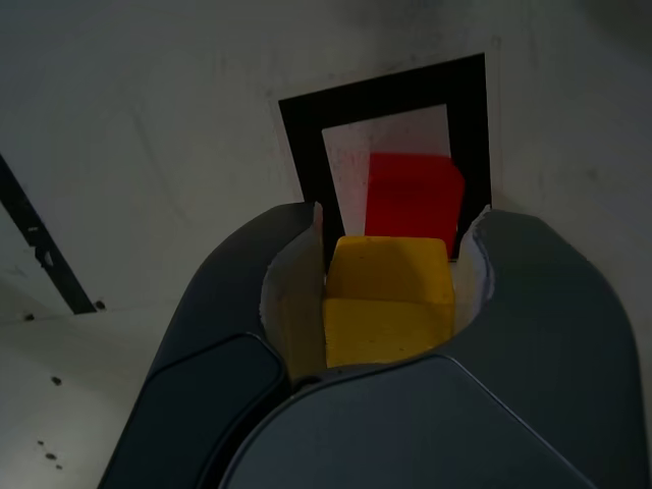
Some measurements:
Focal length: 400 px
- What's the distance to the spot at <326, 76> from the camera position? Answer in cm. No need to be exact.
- About 19 centimetres.
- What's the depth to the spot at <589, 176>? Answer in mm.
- About 195 millimetres.
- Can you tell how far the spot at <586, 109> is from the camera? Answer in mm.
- About 181 millimetres.
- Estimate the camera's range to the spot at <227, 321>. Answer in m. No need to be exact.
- About 0.08 metres.
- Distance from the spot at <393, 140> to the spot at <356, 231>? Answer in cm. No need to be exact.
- About 5 centimetres.
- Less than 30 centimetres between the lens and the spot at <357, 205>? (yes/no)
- Yes.
